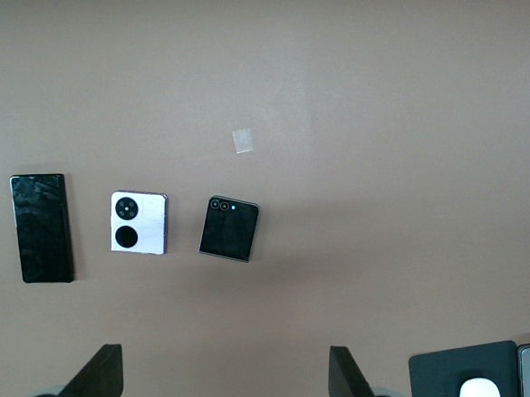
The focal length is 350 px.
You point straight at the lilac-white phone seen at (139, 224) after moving 143mm to the left and 30mm up.
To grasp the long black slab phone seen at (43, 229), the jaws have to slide left.
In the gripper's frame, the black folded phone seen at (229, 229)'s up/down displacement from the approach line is 22mm up.
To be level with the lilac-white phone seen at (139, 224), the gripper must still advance 325mm.
